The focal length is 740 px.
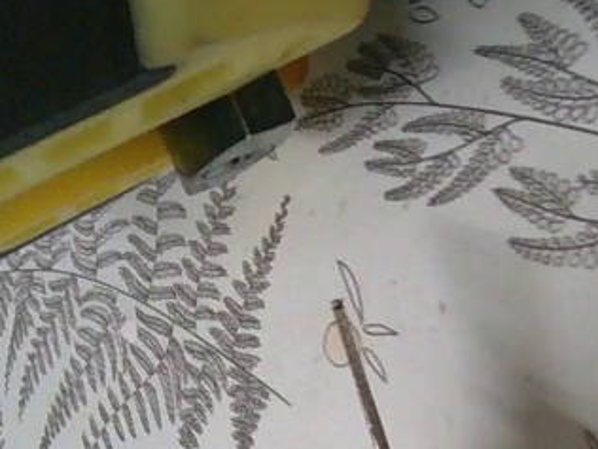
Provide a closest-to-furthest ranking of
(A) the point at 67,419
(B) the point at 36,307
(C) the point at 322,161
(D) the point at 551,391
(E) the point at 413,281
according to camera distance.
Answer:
(D) the point at 551,391 → (E) the point at 413,281 → (C) the point at 322,161 → (A) the point at 67,419 → (B) the point at 36,307

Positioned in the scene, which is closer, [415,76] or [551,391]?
[551,391]

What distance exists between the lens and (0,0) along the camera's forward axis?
0.216 feet

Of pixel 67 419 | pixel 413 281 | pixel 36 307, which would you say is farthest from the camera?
pixel 36 307

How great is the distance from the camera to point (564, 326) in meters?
0.092

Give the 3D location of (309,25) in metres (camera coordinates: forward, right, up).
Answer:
(0.083, 0.001, 0.021)

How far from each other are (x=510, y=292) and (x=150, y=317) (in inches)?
3.64

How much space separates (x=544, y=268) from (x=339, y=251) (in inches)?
1.56

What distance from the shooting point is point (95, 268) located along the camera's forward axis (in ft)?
0.621

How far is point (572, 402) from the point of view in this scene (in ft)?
0.291

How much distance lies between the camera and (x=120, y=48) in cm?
6.8

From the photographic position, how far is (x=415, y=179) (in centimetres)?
11.6

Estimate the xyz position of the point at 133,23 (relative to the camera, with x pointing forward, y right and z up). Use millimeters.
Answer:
(68, -14, 17)

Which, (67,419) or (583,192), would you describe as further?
(67,419)

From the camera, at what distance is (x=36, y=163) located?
0.260ft

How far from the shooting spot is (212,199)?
157 mm

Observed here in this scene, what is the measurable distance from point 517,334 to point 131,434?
0.331 feet

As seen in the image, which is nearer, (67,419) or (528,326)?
(528,326)

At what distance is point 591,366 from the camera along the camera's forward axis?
0.288ft

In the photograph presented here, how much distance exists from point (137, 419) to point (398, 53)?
3.81 inches

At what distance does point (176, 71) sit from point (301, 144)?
66 mm

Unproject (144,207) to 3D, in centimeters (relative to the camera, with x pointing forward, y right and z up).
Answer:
(17.6, -3.4, 0.3)
